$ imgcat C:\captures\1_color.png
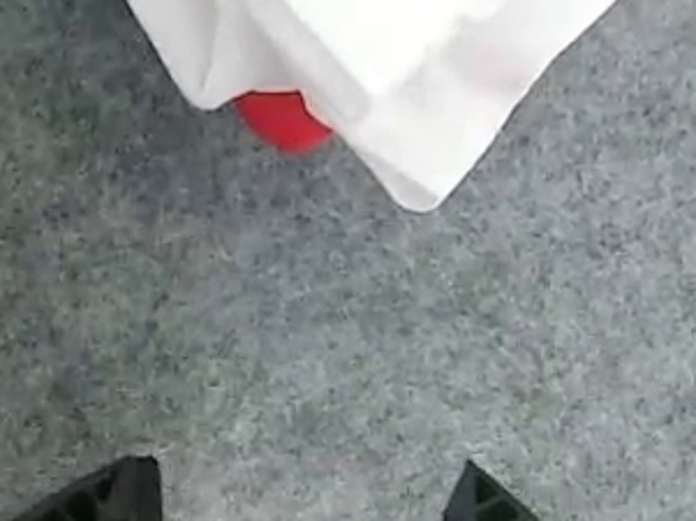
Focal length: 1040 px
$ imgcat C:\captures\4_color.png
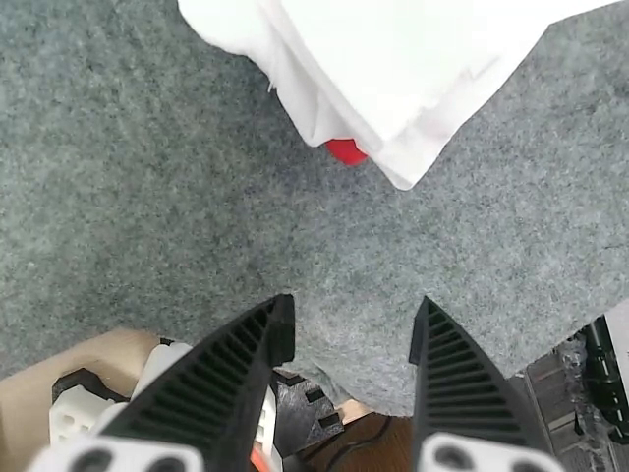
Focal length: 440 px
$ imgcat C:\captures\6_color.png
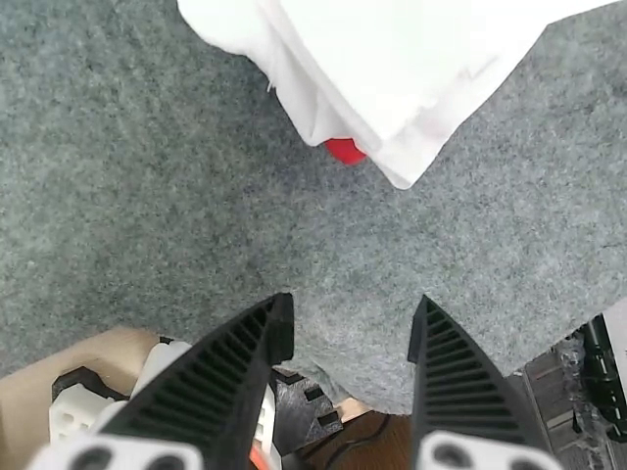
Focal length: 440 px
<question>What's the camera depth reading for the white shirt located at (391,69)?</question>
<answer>12.6 cm.</answer>
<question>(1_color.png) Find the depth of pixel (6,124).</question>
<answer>18.6 cm.</answer>
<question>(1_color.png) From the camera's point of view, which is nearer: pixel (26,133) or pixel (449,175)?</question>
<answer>Pixel (449,175).</answer>
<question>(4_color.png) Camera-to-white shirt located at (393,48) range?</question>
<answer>12.6 cm.</answer>
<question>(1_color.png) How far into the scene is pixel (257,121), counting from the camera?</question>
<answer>17.5 cm.</answer>
